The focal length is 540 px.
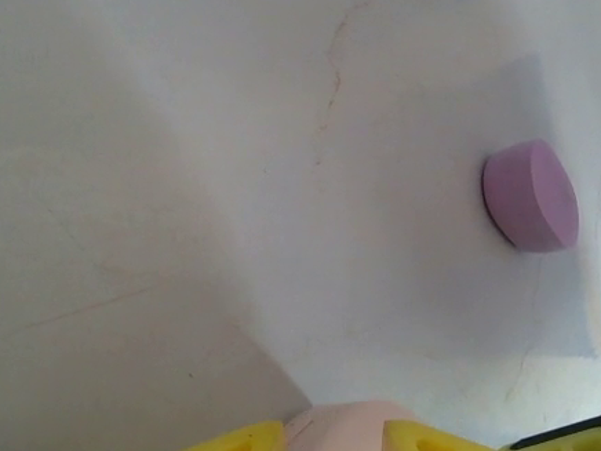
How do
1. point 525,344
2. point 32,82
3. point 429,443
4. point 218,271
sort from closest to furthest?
point 429,443 → point 32,82 → point 218,271 → point 525,344

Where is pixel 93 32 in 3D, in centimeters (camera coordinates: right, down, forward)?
(-4.3, -4.0, 11.4)

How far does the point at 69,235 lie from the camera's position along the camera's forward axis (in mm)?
104

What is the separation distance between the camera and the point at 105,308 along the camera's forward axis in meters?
0.106

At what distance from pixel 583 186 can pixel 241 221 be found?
11.78 inches

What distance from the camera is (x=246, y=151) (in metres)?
0.139

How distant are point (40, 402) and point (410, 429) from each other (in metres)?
0.064

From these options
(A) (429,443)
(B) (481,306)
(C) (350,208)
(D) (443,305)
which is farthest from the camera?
(B) (481,306)

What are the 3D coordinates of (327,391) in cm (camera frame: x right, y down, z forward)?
(0.7, 4.5, 14.6)

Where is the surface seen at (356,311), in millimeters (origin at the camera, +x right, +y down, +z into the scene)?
(17, 26, 161)

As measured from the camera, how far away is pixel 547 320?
27.1 cm

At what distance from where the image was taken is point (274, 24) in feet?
0.510

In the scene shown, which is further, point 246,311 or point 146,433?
point 246,311

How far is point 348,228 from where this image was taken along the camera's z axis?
0.539ft

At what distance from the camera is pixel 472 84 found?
0.246 m

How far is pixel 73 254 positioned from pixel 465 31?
0.212 m

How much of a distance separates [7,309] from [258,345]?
0.187 feet

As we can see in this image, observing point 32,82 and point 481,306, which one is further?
point 481,306

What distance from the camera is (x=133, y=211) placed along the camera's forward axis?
0.374ft

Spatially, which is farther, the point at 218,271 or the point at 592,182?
the point at 592,182

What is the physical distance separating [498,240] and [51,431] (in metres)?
0.200

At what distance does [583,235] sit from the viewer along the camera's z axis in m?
0.337

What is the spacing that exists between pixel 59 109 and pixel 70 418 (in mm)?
58
